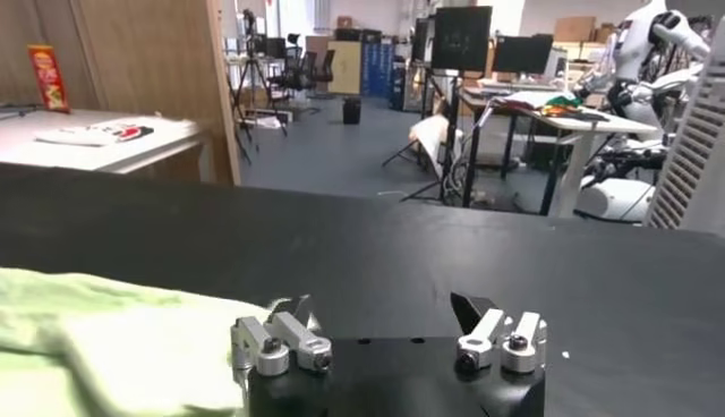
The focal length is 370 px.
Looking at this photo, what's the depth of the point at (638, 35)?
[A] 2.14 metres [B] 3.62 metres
A
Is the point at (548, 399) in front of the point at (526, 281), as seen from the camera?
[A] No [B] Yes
B
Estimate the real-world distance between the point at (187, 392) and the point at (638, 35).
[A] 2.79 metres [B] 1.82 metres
A
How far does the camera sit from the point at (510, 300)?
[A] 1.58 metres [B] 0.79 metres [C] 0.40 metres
C
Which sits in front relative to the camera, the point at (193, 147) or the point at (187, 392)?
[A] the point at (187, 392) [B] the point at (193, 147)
A
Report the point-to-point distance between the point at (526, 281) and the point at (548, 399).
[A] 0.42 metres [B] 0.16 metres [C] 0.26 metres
B
